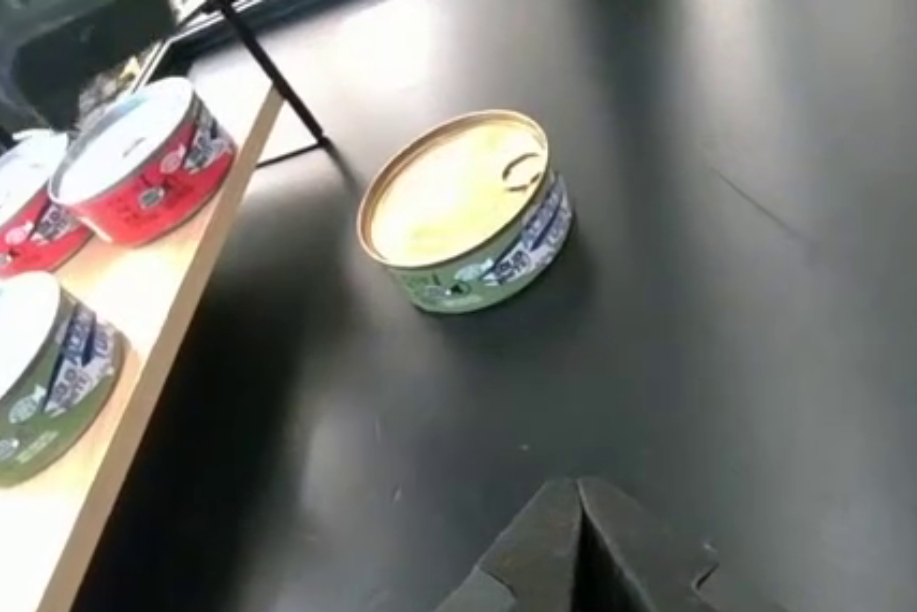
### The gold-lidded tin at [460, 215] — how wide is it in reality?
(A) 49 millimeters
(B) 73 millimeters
(B) 73 millimeters

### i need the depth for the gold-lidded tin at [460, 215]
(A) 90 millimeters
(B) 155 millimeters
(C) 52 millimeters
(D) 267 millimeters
(D) 267 millimeters

